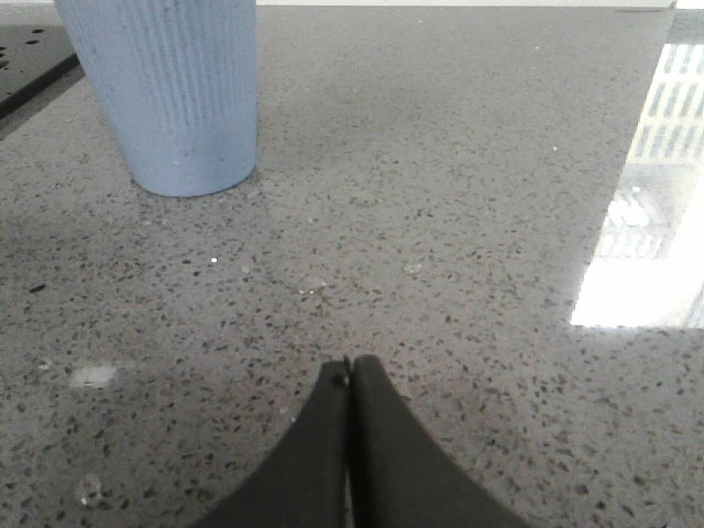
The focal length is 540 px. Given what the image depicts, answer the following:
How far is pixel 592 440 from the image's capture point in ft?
0.48

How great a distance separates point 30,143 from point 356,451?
26.7 centimetres

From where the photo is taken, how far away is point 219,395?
156mm

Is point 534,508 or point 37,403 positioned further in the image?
point 37,403

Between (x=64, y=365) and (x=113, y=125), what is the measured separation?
10.2 centimetres

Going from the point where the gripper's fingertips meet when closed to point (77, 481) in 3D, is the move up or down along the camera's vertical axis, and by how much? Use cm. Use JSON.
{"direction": "down", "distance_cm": 2.5}

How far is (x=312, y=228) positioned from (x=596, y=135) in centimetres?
17.1

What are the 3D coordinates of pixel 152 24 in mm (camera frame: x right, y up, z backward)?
(-69, 76, -183)

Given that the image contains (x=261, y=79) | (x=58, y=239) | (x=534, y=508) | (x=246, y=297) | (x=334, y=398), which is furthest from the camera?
(x=261, y=79)

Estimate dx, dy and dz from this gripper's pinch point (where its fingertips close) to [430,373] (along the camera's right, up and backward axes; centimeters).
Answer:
(2.2, -0.5, -4.5)

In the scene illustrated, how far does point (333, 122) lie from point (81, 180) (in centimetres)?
13.1

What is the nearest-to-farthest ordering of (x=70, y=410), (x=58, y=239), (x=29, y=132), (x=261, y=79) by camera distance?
(x=70, y=410)
(x=58, y=239)
(x=29, y=132)
(x=261, y=79)

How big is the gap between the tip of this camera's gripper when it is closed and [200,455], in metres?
0.05

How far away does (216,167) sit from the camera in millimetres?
233

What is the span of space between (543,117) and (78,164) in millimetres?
249

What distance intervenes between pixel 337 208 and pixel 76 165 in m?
0.13

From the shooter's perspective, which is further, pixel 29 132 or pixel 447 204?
pixel 29 132

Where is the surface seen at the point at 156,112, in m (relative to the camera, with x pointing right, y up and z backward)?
(-0.076, 0.053, -0.206)

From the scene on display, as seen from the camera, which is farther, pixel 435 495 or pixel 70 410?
pixel 70 410

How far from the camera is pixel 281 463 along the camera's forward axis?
7.6 centimetres

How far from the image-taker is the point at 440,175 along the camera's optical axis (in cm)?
25.6

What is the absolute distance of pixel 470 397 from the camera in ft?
0.51

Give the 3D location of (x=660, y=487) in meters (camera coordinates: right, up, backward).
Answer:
(0.076, -0.059, -0.135)

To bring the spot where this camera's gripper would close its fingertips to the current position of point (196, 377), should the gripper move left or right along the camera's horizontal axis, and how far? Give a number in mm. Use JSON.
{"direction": "left", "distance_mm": 48}

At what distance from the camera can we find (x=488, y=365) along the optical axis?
16.6cm

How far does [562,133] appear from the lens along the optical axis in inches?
11.55

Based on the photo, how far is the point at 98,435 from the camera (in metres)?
0.14
